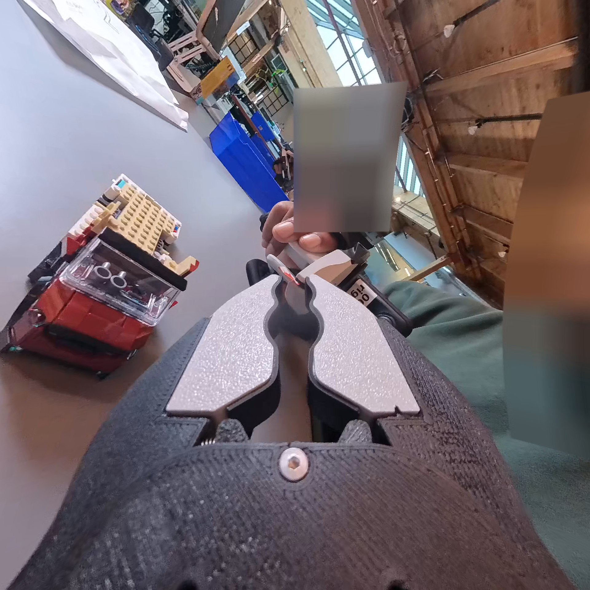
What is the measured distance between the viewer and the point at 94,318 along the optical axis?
0.384ft

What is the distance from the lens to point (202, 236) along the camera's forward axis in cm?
33.5

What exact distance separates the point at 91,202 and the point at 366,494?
0.267 metres

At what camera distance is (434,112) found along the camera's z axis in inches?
174.67

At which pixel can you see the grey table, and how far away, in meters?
(64,143), 0.212 meters

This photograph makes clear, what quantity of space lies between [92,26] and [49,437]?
48.5 centimetres

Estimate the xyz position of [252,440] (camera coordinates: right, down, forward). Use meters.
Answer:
(-0.036, 0.125, 0.213)

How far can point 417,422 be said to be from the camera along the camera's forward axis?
61 mm

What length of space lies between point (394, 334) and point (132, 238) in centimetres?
20.1

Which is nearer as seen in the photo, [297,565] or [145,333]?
[297,565]

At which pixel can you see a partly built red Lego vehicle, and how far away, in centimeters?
(96, 287), 12.3 centimeters

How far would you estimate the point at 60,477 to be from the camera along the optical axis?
0.107 meters

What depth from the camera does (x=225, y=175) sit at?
59.9 cm

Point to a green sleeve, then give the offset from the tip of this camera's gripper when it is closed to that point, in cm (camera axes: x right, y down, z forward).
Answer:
[463,367], offset (20.0, 9.5, 14.9)

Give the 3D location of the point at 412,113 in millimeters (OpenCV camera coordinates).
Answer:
(1931, -2978, 4056)

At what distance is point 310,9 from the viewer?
4.744 meters

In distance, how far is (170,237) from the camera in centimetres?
24.1

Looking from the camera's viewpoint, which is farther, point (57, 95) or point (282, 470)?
point (57, 95)

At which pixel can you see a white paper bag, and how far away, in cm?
[112,54], 33.3 cm

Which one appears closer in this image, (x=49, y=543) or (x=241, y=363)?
(x=49, y=543)

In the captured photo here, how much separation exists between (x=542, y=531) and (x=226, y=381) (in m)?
0.262
